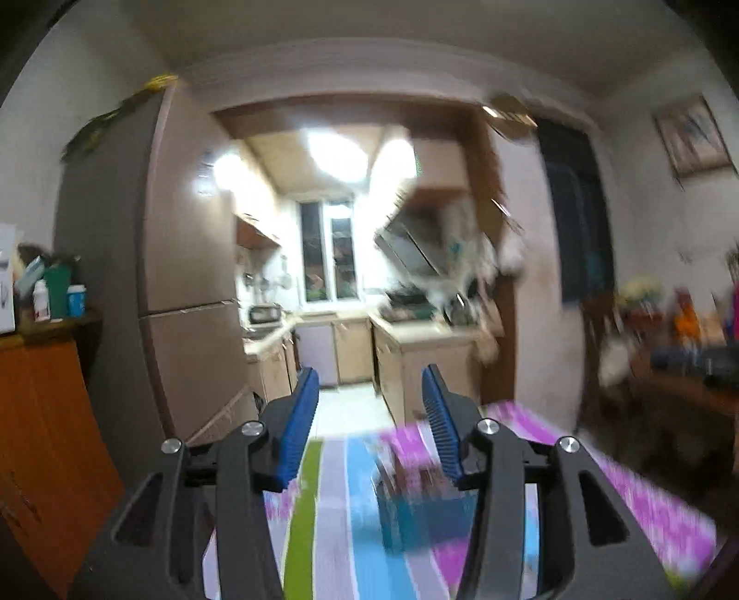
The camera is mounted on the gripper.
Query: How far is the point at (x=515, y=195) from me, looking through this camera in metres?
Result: 1.32 m
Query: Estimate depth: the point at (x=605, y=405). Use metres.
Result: 1.30 m
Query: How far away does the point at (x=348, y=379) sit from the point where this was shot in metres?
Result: 3.04 m
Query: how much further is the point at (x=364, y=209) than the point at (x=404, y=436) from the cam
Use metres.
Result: 2.76 m
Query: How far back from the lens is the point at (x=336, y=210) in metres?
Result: 3.46 m
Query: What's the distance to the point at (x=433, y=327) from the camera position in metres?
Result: 1.87 m
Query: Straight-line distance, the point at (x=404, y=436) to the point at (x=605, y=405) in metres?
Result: 1.61 m
